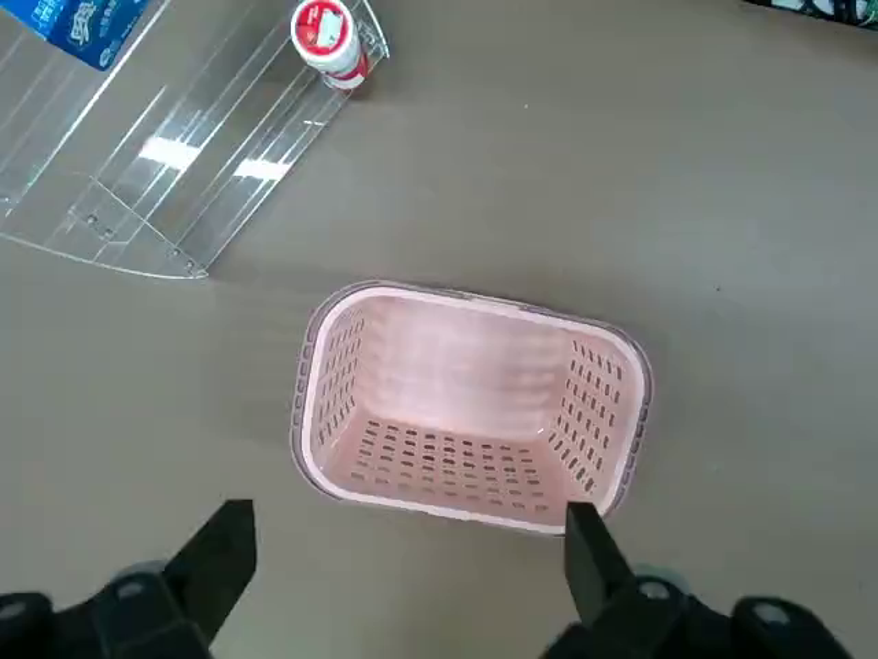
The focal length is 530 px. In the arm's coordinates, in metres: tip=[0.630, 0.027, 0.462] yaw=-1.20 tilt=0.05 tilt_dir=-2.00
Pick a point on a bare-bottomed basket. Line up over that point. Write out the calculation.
Bare-bottomed basket: at (441, 508)
Going straight down, the gripper lands at: (426, 315)
Error right in the image ≈ 0.013 m
Error up in the image ≈ -0.155 m
Image right, in the arm's axes = (cos(yaw), sin(yaw)) = (cos(-1.20), sin(-1.20)) = (0.362, -0.932)
Image up, in the arm's axes = (-sin(yaw), cos(yaw)) = (0.932, 0.362)
Move = error right × image right + error up × image up = 0.013 × (0.362, -0.932) + (-0.155) × (0.932, 0.362) = (-0.140, -0.068) m
Goal = tip + move = (0.630, 0.027) + (-0.140, -0.068) = (0.490, -0.041) m
Length of the move = √((-0.140)² + (-0.068)²) = 0.156 m
Lined up before the move (within 0.02 m)? 0.156 ≥ 0.02, so no
